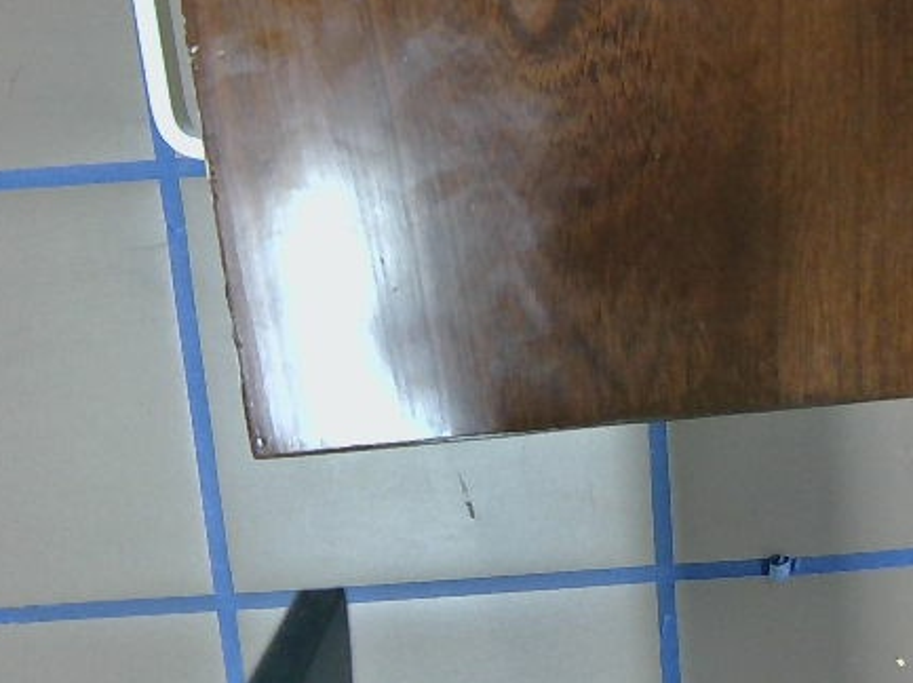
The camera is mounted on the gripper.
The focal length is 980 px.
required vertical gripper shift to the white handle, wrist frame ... Up: 100 mm
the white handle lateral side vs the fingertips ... Left
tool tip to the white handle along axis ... 187 mm
